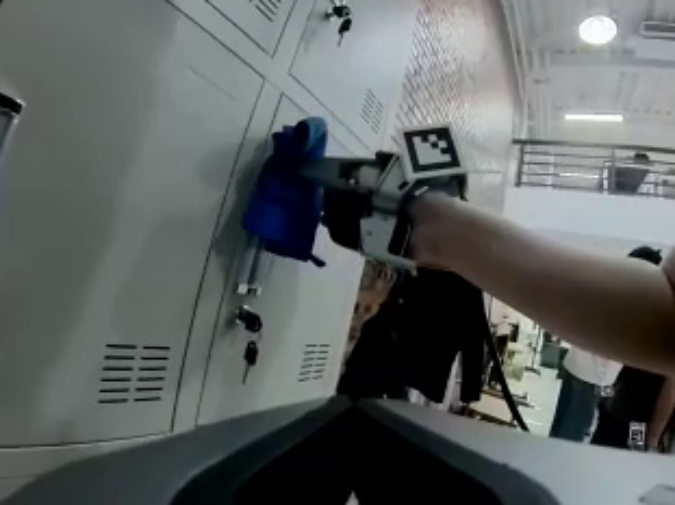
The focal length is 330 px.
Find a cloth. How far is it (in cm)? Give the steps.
Pixel: (291, 191)
Edges: (281, 255), (286, 127)
Size in the image = √((286 - 281)² + (255 - 127)²) = 128 px
Real size ≈ 14.5 cm
Depth = focal length × real size / size in the image = 330 × 14.5 / 128 = 37.4 cm
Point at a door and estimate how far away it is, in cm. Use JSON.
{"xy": [92, 232], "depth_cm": 23.0}
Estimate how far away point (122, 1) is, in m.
0.210
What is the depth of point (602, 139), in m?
4.660
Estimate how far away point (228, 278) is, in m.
0.357
